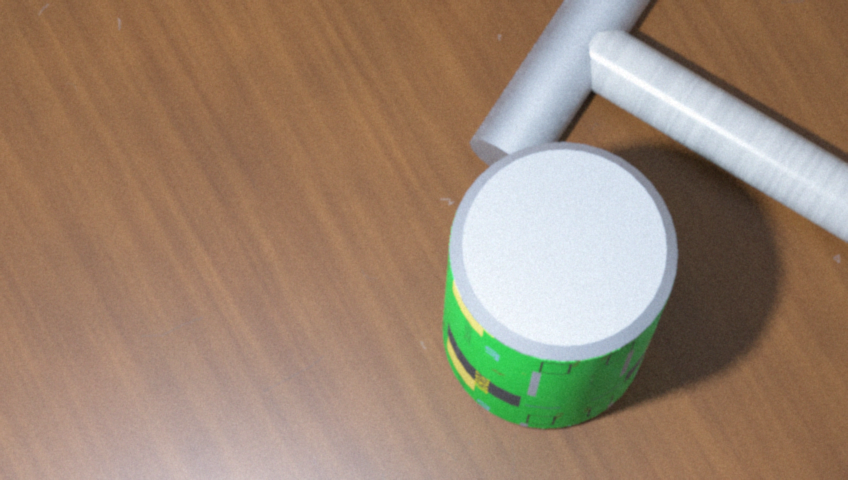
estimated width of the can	2.8 inches
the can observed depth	31.2 inches
